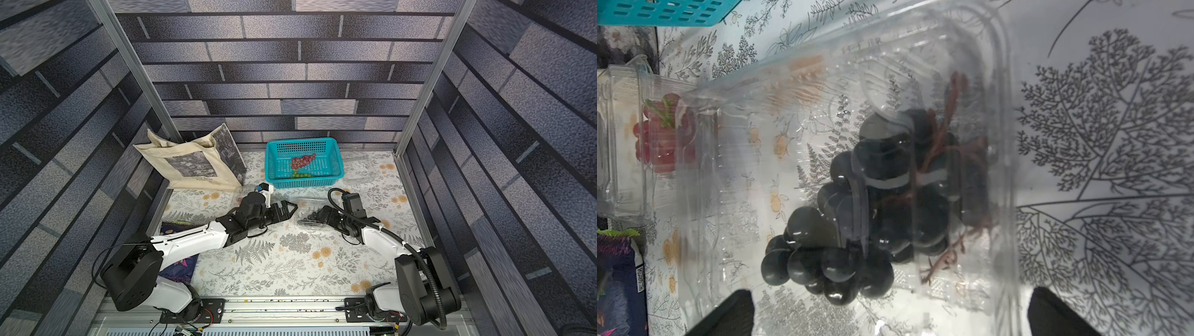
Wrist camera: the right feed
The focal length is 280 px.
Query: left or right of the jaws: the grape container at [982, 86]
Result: From what I can see, right.
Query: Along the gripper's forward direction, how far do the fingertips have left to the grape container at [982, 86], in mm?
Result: Close to 67 millimeters.
